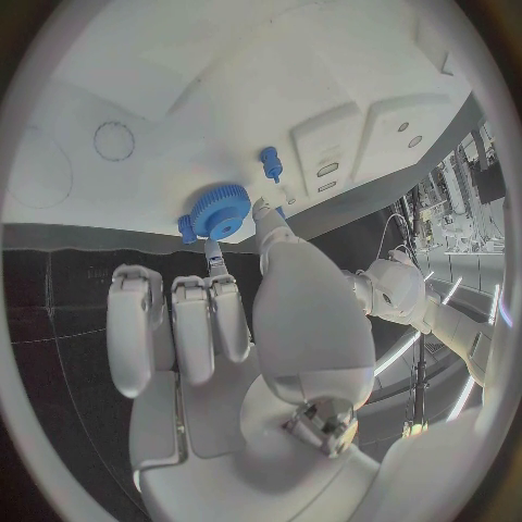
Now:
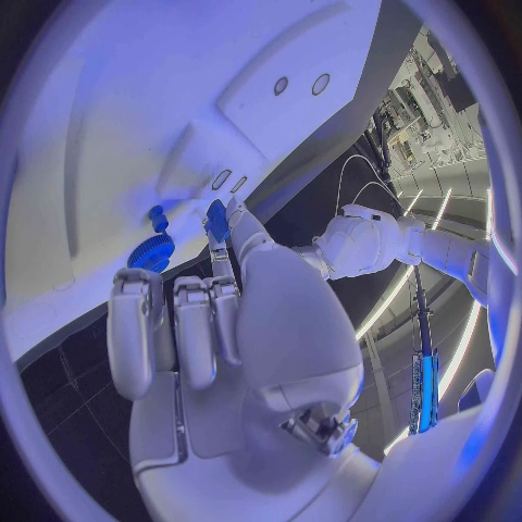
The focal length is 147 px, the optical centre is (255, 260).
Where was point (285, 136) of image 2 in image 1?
[373, 167]
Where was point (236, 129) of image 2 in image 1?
[363, 136]
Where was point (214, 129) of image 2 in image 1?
[358, 123]
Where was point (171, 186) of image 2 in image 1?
[309, 138]
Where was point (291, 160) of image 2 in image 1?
[357, 192]
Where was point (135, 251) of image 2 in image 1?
[215, 184]
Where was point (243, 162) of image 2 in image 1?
[344, 167]
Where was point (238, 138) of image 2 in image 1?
[358, 144]
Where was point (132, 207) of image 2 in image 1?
[266, 122]
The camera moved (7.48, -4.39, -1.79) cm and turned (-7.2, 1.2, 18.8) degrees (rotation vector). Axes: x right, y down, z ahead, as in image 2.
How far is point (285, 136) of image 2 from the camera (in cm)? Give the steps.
Same point in image 1: (373, 167)
Lens distortion: too large to triangulate
Estimated depth ≈ 14.5 cm
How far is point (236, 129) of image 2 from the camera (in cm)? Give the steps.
Same point in image 1: (363, 136)
Lens distortion: too large to triangulate
Estimated depth ≈ 9.9 cm
